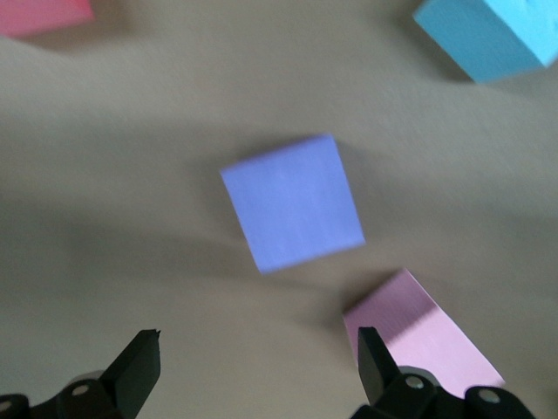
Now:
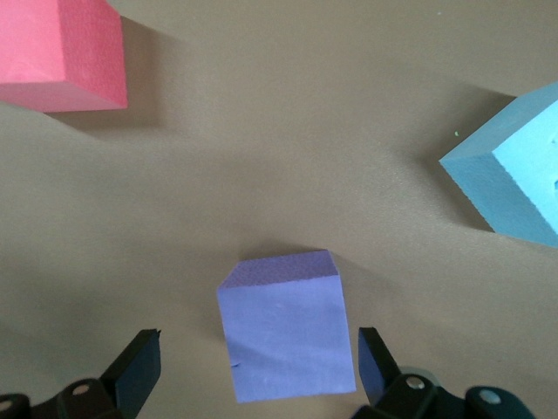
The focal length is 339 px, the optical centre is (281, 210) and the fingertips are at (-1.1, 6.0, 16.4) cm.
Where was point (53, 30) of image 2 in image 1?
out of view
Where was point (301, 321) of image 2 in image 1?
[304, 186]
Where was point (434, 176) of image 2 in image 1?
[409, 34]
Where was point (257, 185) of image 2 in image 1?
[240, 77]
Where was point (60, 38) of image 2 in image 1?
out of view
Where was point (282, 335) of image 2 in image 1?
[288, 200]
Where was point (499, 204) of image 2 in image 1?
[474, 43]
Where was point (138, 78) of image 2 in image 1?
out of view
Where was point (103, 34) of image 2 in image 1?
out of view
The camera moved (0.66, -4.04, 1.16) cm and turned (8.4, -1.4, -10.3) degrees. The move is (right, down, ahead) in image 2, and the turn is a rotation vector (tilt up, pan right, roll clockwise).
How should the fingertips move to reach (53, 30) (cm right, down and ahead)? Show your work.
In image 1: out of view, so can't triangulate
Depth by eye ≈ 15.6 cm
Right of the camera ≈ -10.6 cm
Down from the camera ≈ -8.4 cm
From the fingertips = (right, down, depth) - fingertips = (-10.6, -8.4, 15.6) - (-1.1, 6.0, 16.4) = (-9.5, -14.4, -0.8) cm
Between the fingers? no
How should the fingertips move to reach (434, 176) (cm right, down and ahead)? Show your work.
In image 1: (409, 34)
Lens distortion: small
With the camera's turn undone = (409, 34) rotated by (-8.4, 1.4, 10.3) degrees = (435, 116)
Parallax in y = 116 - 176 = -60 px
Pixels from centre = 116 - 210 = -94 px
Depth = (focal length · move down - pixels from centre · move ahead) / parallax = (339 · (-4.04) - (-94) · 1.16) / (-60) = (-1369.56 - (-109.04)) / (-60) = -1260.52 / (-60) = 21.0 cm
Right of the camera = (x - centre x) · depth / focal length = (434 - 281) · 21.0 / 339 = 9.5 cm
Down from the camera = (y - centre y) · depth / focal length = (176 - 210) · 21.0 / 339 = -2.1 cm
From the fingertips = (right, down, depth) - fingertips = (9.5, -2.1, 21.0) - (-1.1, 6.0, 16.4) = (10.6, -8.1, 4.6) cm
Between the fingers? no
